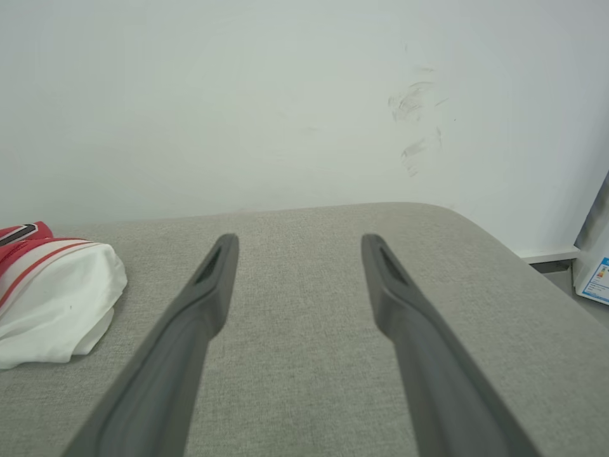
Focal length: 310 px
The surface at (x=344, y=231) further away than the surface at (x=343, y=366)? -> yes
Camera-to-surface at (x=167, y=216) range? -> 605 mm.
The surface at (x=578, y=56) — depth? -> 570 mm, roughly.
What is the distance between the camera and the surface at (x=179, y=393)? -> 63 mm from the camera.
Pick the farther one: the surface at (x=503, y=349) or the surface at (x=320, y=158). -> The surface at (x=320, y=158), it's more distant.
